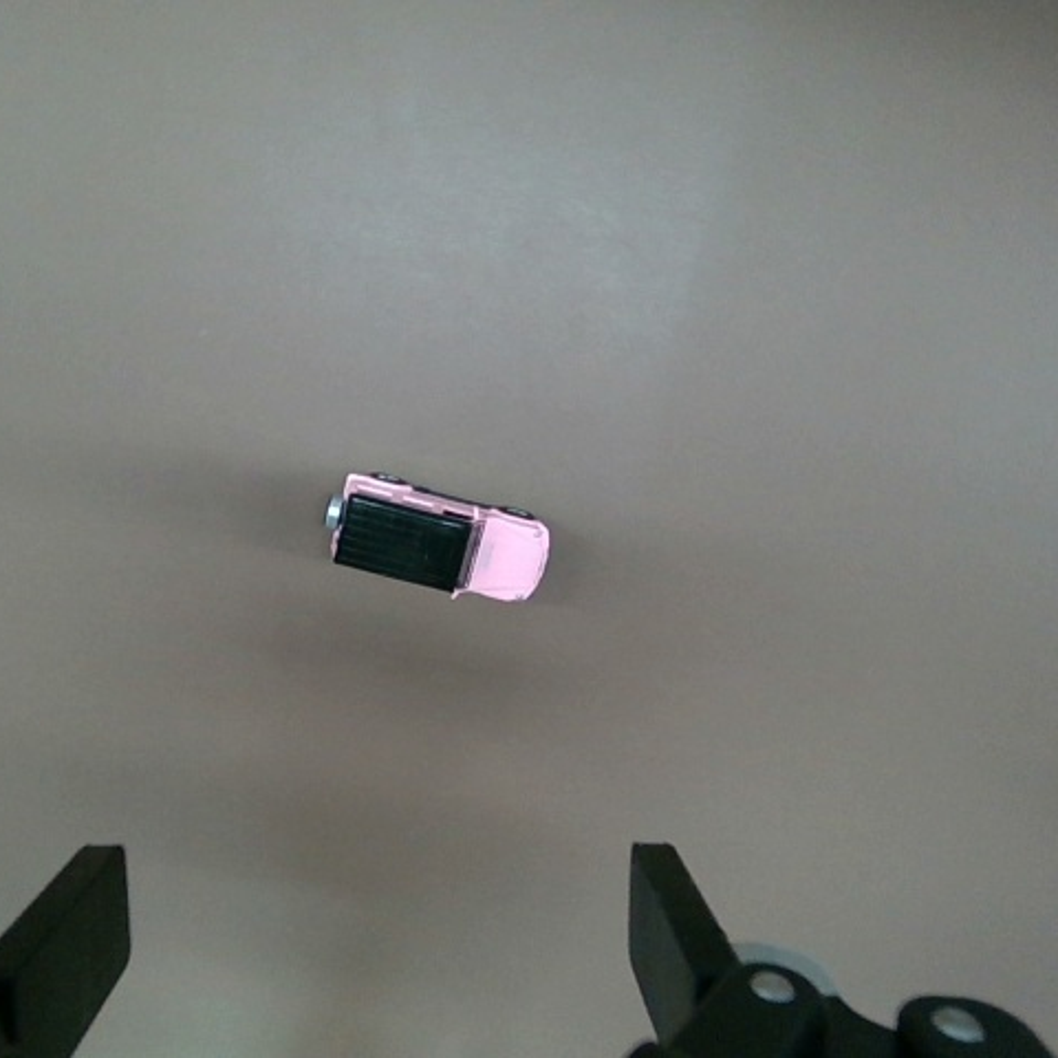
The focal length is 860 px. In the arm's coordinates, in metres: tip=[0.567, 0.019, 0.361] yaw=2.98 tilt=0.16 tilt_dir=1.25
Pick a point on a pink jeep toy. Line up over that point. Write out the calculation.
Pink jeep toy: pixel (400, 530)
Going straight down, the gripper lands at: (430, 507)
Error right in the image ≈ -0.017 m
Error up in the image ≈ -0.011 m
Image right, in the arm's axes = (cos(yaw), sin(yaw)) = (cos(2.98), sin(2.98)) = (-0.987, 0.161)
Image up, in the arm's axes = (-sin(yaw), cos(yaw)) = (-0.161, -0.987)
Move = error right * image right + error up * image up = -0.017 * (-0.987, 0.161) + (-0.011) * (-0.161, -0.987) = (0.019, 0.008) m
Goal = tip + move = (0.567, 0.019) + (0.019, 0.008) = (0.586, 0.027) m
Length of the move = sqrt(0.019^2 + 0.008^2) = 0.021 m
Lined up already (within 0.02 m)? 0.021 >= 0.02, so no
